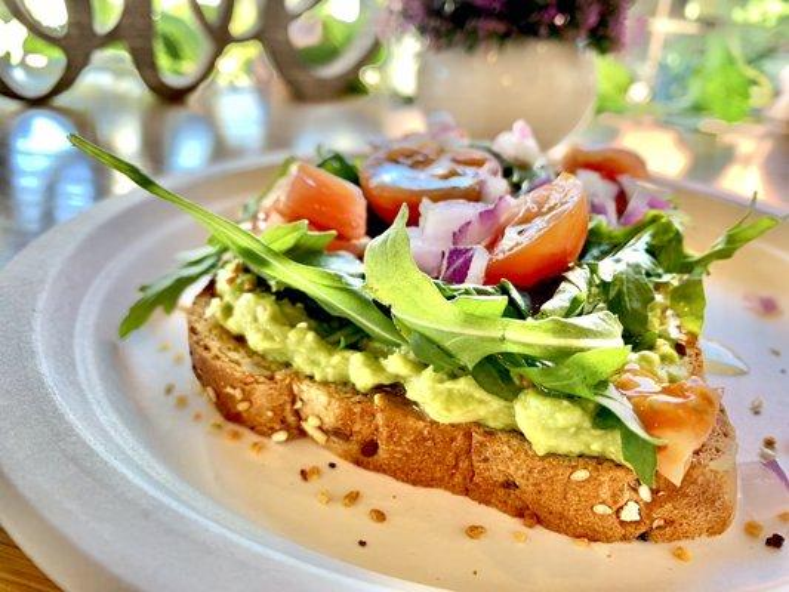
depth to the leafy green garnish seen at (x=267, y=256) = 27.8 centimeters
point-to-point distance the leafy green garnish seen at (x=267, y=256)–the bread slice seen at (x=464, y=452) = 5.6 centimeters
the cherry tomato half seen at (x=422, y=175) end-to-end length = 3.2 centimeters
